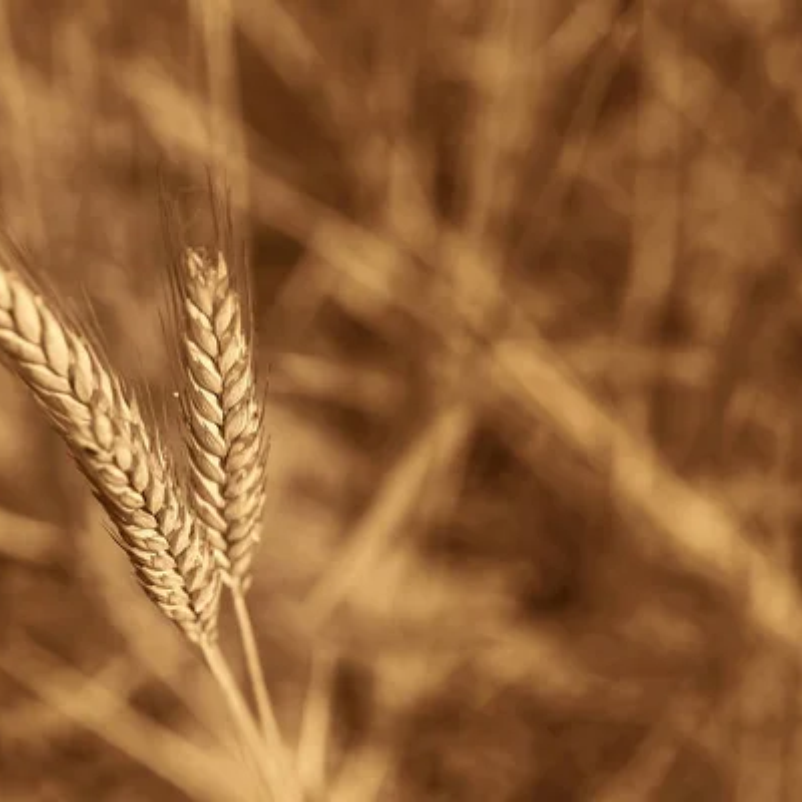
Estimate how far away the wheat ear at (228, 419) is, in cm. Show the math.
Opposite edges: (213, 250), (241, 589)
Real size ≈ 6.1 cm
Size in pixels = √((241 − 213)² + (589 − 250)²) = 340 px
Focal length ≈ 2460 px
Depth = focal length × real size ÷ size in pixels = 2460 × 6.1 ÷ 340 = 44.1 cm
